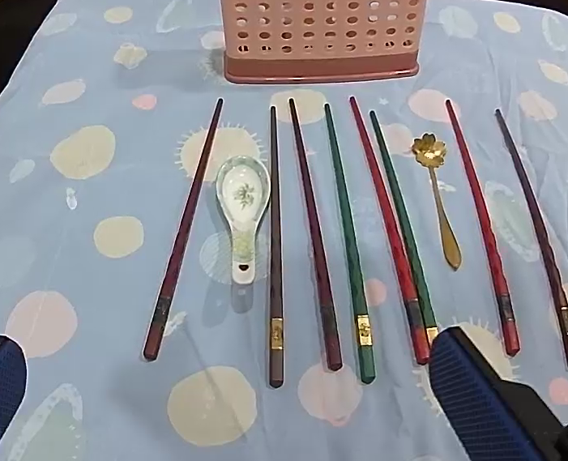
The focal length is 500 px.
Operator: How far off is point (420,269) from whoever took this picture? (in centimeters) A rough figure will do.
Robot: 31 cm
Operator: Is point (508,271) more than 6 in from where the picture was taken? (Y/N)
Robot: Y
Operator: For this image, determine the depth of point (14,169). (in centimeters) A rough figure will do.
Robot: 35 cm
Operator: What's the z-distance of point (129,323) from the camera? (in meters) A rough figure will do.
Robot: 0.28 m
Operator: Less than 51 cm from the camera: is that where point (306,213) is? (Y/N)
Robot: Y
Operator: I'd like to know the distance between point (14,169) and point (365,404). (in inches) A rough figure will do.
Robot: 12 in
